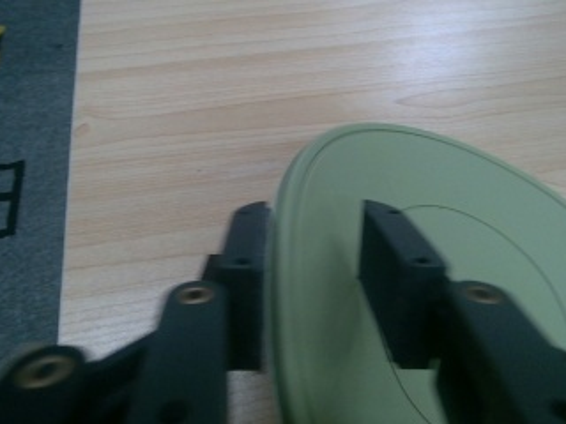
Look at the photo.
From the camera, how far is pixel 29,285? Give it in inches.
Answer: 32.3
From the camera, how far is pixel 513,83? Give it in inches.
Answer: 8.3
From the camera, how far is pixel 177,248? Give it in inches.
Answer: 6.1
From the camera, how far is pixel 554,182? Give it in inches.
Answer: 7.1
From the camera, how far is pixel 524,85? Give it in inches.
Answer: 8.3
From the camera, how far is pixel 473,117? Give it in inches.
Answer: 7.8
